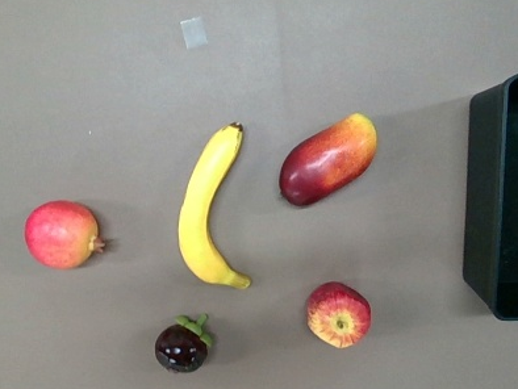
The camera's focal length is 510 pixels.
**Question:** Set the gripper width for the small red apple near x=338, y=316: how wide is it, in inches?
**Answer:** 2.9

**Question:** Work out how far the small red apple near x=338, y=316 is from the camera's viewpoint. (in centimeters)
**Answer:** 55.6

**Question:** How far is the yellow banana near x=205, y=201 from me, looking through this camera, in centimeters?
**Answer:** 57.1

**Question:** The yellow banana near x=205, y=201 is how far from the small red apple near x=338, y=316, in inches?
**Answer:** 7.6

